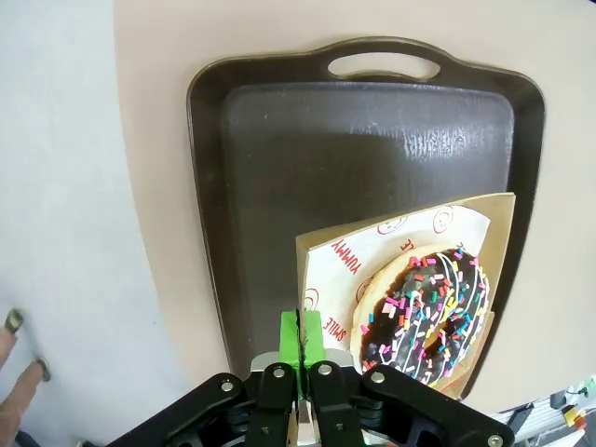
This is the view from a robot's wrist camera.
[request] Compare the depth of the spot at pixel <472, 41> and the spot at pixel <276, 434>; which is closer to the camera?
[reply] The spot at pixel <276, 434> sits closer.
[request] What depth would a depth sensor at the camera report for the spot at pixel <254, 30>?
[reply] Depth: 224 millimetres.
[request] If I'm looking through this camera, how far away is the spot at pixel <478, 45>?
[reply] Close to 221 millimetres.
[request] Give the 3D distance separating the spot at pixel <472, 41> and the spot at pixel <276, 434>.
[reply] ~292 millimetres
[request] Kindly provide the distance between the spot at pixel <142, 395> and the spot at pixel <478, 45>.
[reply] Straight line: 2126 millimetres.
[request] Report the depth value at the spot at pixel <279, 188>.
[reply] The depth is 272 millimetres.
[request] how far away is the spot at pixel <142, 395> from the camera in this shot
[reply] 1673 millimetres or so.
[request] What distance separates the spot at pixel <494, 154> from the camera?
[reply] Somewhere near 256 millimetres.
